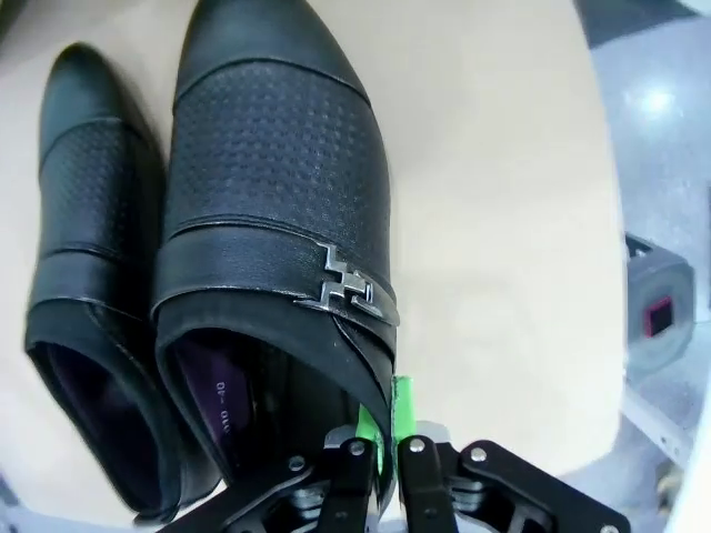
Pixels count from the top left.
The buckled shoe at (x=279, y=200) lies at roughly 4.6 inches from the camera.
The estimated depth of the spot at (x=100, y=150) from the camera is 6.4 inches.
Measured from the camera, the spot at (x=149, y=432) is 6.5 inches away.
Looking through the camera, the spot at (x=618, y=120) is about 39.7 inches away.
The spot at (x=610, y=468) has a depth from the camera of 49.4 inches.
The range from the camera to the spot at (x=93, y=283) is 5.6 inches.
